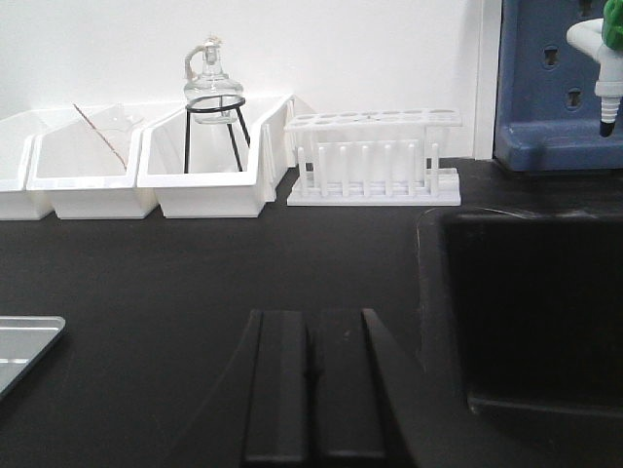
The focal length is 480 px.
Which is further into the scene, the tray at [23, 345] or the blue panel at [559, 89]?
Answer: the blue panel
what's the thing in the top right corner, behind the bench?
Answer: a blue panel with slots
Compute the norm of the vector from the blue panel at [559, 89] to the sunken sink at [526, 301]. Round it.
Answer: 11in
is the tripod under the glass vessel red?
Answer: No, the tripod under the glass vessel is black.
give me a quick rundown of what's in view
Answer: A black lab-style bench with white bins, a glass vessel on a tripod and a white rack along the back, a blue panel and a recessed basin on the right, and the dark gripper at the bottom.
